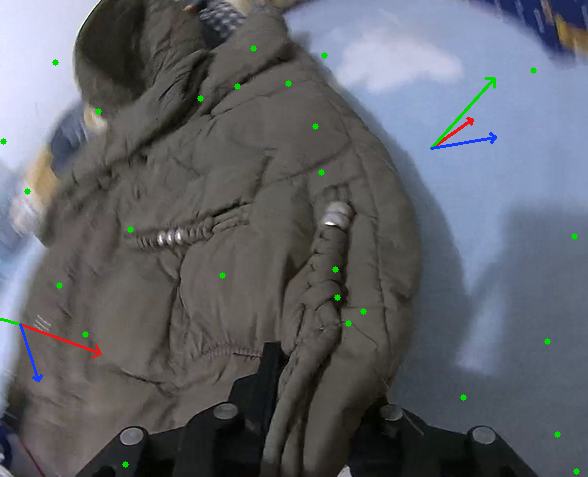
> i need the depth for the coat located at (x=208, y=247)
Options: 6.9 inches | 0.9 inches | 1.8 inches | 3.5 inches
6.9 inches
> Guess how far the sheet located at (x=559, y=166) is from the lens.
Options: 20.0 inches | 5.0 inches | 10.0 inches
5.0 inches
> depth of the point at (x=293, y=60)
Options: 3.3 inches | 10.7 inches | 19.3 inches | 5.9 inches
10.7 inches
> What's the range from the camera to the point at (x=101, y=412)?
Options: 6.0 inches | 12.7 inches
6.0 inches
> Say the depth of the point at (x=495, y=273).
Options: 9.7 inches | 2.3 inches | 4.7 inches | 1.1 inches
4.7 inches
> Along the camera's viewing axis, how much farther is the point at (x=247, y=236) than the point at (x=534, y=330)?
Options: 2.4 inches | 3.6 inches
2.4 inches
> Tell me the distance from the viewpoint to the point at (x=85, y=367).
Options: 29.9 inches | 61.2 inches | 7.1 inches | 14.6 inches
7.1 inches
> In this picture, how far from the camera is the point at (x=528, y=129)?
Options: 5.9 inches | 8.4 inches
5.9 inches
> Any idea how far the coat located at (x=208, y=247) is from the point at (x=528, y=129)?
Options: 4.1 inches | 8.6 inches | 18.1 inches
8.6 inches
